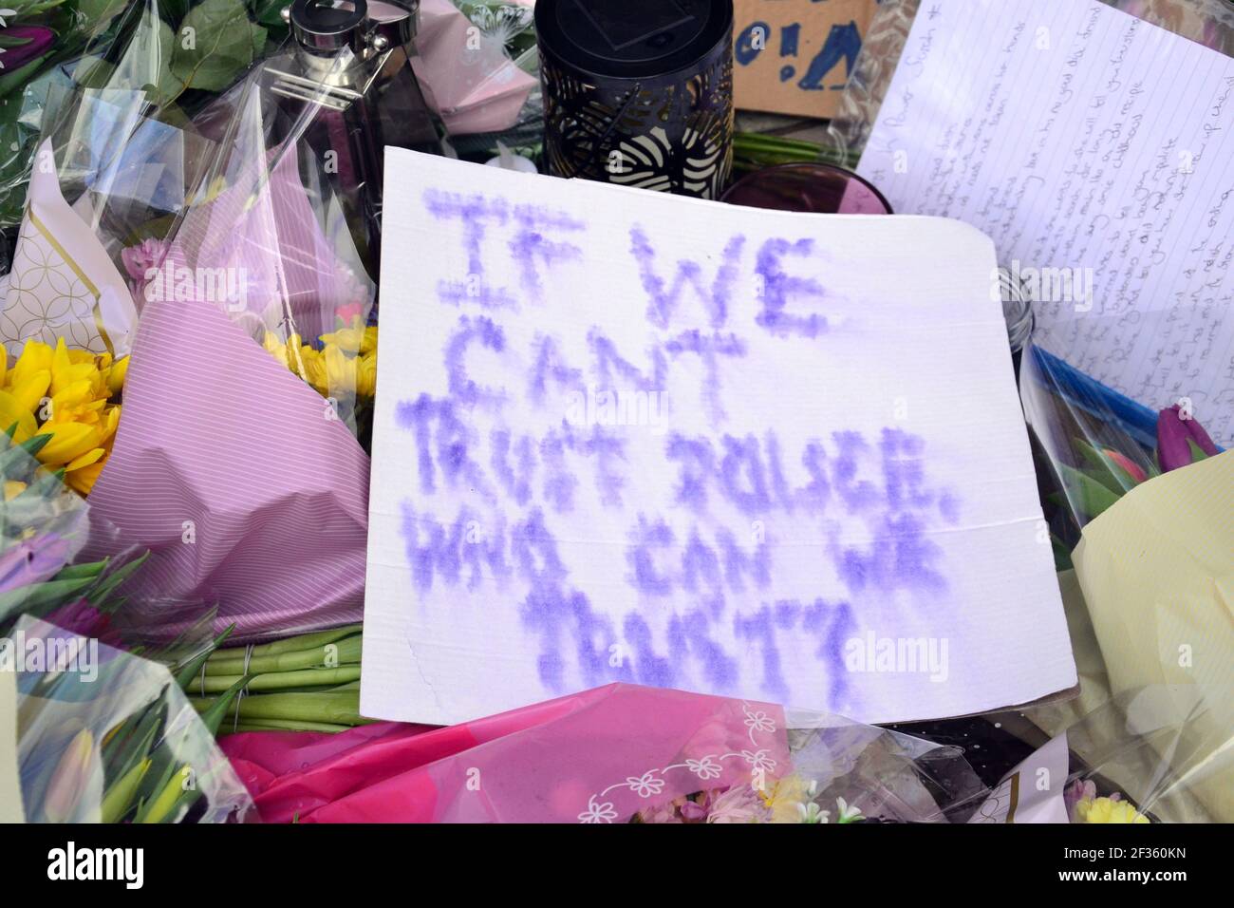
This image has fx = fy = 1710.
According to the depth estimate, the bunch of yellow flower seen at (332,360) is 88.4 cm from the camera.
